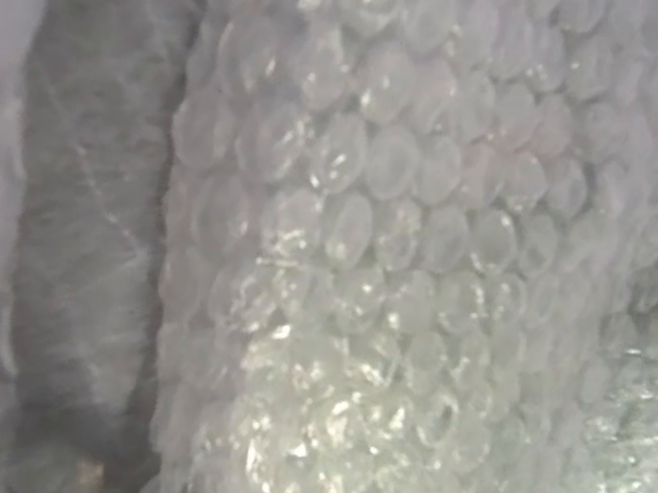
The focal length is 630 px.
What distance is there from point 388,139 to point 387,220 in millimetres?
11

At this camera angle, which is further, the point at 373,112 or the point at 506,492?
the point at 506,492

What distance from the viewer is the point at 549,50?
0.352ft

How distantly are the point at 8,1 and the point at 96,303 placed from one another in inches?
1.42

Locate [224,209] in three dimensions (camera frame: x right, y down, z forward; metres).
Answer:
(-0.014, -0.004, 0.083)

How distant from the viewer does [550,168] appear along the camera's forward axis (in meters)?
0.11

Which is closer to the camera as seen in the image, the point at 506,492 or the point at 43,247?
the point at 43,247

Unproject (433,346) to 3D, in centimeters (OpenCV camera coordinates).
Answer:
(1.6, 1.6, 10.9)

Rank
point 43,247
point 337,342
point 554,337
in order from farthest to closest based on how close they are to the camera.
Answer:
point 554,337, point 337,342, point 43,247

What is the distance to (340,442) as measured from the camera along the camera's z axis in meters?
0.10

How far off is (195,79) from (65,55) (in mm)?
17

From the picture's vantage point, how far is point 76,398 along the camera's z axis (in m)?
0.08

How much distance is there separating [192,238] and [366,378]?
0.118ft

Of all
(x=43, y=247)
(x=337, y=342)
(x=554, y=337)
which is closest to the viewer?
(x=43, y=247)

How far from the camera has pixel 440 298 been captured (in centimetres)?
10.7

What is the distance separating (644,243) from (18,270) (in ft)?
0.37

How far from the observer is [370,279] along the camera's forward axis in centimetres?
9.8

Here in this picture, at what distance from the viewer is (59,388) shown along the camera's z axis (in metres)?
0.08

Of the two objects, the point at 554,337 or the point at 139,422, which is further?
the point at 554,337

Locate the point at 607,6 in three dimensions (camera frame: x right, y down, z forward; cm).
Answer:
(4.1, -3.4, 11.1)

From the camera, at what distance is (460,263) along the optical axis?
0.354ft

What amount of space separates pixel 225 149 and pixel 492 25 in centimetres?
4.3

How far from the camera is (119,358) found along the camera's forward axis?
0.08 m
